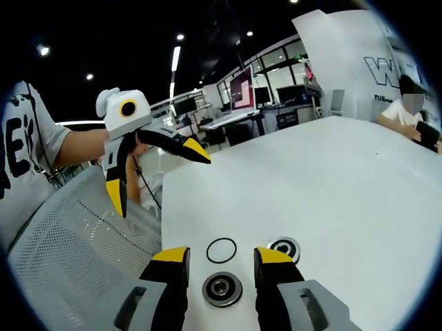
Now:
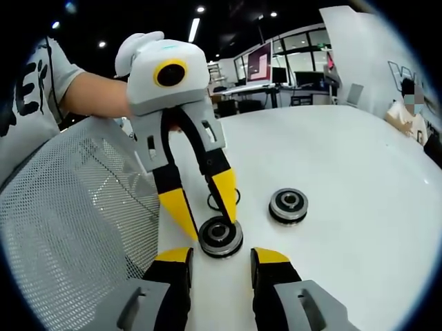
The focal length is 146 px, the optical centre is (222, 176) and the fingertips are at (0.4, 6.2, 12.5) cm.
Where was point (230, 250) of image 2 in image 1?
[232, 301]
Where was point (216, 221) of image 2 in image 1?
[217, 277]
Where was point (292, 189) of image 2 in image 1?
[285, 237]
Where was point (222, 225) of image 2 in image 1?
[222, 281]
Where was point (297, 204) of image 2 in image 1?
[290, 251]
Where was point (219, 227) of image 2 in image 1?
[220, 283]
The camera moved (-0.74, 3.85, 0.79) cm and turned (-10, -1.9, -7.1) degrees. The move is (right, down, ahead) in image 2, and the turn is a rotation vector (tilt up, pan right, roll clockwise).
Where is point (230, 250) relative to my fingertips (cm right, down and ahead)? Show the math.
In image 1: (232, 301)
Lens distortion: too large to triangulate
Depth by eye ≈ 11.5 cm
Right of the camera ≈ 0.7 cm
Down from the camera ≈ 6.4 cm
Offset = (right, down, depth) − fingertips = (0.7, 6.4, 11.5) − (0.4, 6.2, 12.5) = (0.3, 0.2, -1.0) cm
Would the fingertips close on that exact spot? yes
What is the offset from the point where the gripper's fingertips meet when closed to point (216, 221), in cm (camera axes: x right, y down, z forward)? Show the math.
In image 1: (217, 277)
Lens distortion: too large to triangulate
Depth by eye ≈ 14.0 cm
Right of the camera ≈ -0.6 cm
Down from the camera ≈ 4.5 cm
Offset = (right, down, depth) − fingertips = (-0.6, 4.5, 14.0) − (0.4, 6.2, 12.5) = (-1.0, -1.7, 1.5) cm
Would the fingertips close on that exact spot? maybe
